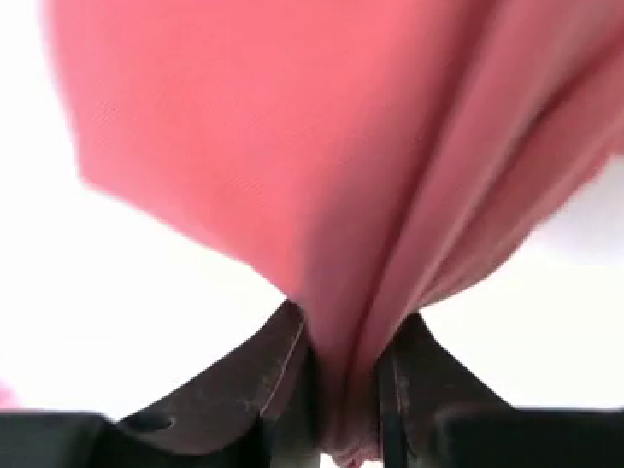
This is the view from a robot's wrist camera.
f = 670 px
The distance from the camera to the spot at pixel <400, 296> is 12.3 centimetres.
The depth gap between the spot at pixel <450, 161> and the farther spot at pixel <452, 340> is 15.8 centimetres.
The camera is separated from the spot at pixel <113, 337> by 36.5 centimetres.
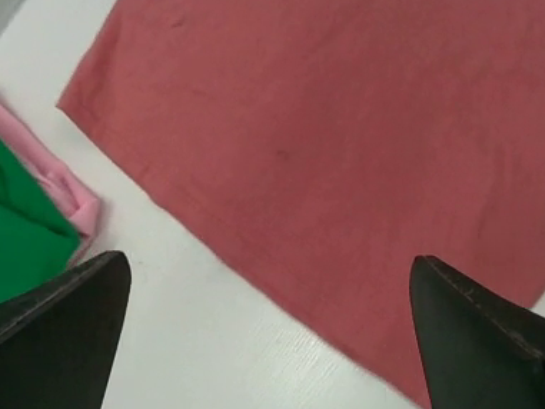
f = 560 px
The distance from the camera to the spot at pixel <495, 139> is 45.3 centimetres.
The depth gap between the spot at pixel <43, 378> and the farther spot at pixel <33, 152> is 46.4 centimetres.
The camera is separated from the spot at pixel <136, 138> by 55.0 centimetres.
